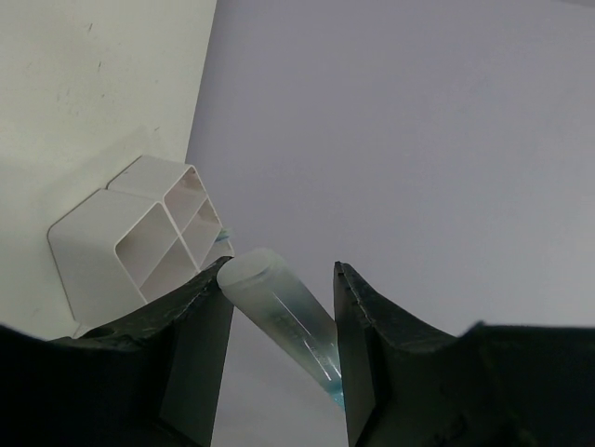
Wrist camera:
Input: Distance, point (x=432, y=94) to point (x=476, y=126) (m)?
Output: 0.096
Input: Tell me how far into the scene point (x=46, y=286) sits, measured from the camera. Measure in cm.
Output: 36.5
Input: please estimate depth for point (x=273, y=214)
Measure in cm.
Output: 69.1
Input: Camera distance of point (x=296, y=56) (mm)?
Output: 656
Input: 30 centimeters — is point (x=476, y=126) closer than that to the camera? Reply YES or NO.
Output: NO
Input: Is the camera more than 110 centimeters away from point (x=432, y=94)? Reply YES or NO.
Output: NO
